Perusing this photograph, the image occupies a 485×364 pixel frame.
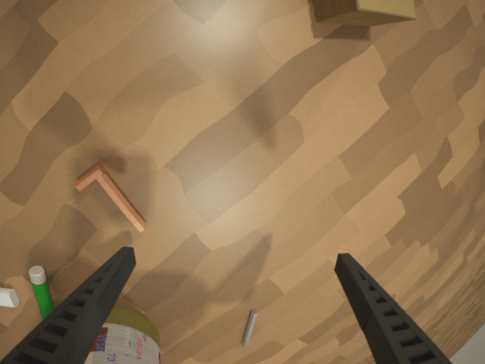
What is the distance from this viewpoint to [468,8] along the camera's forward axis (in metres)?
0.147

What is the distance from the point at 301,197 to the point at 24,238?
0.178 metres

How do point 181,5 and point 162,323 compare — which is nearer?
point 181,5

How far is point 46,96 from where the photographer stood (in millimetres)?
111

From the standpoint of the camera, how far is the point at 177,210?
150mm

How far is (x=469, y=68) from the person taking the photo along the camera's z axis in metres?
0.167

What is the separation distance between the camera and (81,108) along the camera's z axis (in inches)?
4.65

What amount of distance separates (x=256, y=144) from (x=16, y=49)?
0.143m

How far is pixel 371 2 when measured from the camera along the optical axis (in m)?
0.095

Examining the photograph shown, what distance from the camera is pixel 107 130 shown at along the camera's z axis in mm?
126

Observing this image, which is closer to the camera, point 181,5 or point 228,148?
point 181,5

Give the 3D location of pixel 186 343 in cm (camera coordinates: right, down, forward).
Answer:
(-4.5, 13.0, 19.1)

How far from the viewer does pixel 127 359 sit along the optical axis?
0.426ft

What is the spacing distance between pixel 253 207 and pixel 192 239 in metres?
0.041

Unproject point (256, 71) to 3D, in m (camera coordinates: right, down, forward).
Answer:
(0.007, -0.057, 0.133)

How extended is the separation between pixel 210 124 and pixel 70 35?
0.088 m

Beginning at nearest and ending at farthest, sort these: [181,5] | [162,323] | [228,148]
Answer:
[181,5]
[228,148]
[162,323]
